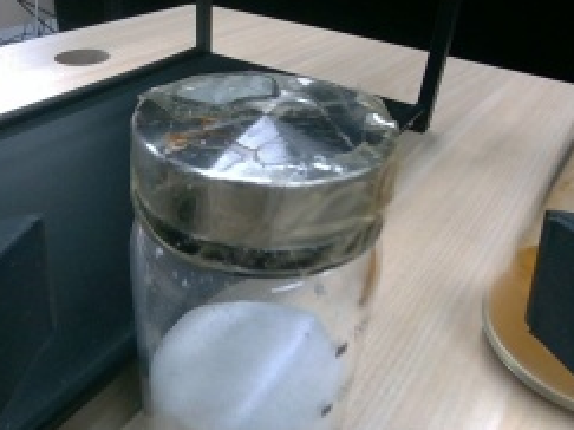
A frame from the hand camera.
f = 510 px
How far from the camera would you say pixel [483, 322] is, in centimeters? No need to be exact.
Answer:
19 centimetres
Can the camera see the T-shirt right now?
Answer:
Nope
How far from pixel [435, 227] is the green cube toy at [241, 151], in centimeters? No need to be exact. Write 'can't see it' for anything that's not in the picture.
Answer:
can't see it
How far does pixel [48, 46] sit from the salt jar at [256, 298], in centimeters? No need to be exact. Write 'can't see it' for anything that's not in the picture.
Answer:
45 centimetres
